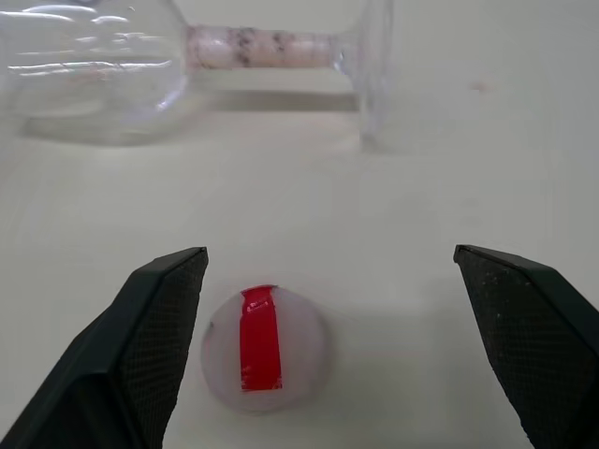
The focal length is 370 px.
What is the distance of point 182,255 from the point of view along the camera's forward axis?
0.090 m

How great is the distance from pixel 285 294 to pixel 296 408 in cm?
3.3

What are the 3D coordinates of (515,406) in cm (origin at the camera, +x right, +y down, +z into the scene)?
(4.5, 3.7, 7.4)

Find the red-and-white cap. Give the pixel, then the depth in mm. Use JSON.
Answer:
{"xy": [265, 348], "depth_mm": 103}

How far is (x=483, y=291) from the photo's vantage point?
0.288 ft

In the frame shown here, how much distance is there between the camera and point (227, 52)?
0.166m

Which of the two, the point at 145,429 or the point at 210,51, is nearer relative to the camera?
the point at 145,429

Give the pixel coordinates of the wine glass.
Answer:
(104, 56)

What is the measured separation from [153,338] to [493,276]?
74 millimetres

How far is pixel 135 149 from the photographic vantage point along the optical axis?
0.547 feet

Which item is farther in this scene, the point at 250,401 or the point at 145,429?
the point at 250,401

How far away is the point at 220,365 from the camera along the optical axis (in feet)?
0.339

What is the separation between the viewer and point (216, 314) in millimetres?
112

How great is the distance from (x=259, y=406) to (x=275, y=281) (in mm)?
38

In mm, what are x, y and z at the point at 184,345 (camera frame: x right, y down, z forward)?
(-24, 27, 81)

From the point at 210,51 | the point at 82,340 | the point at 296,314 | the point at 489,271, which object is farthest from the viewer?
the point at 210,51

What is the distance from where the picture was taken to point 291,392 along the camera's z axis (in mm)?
101

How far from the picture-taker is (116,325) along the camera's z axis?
0.204ft
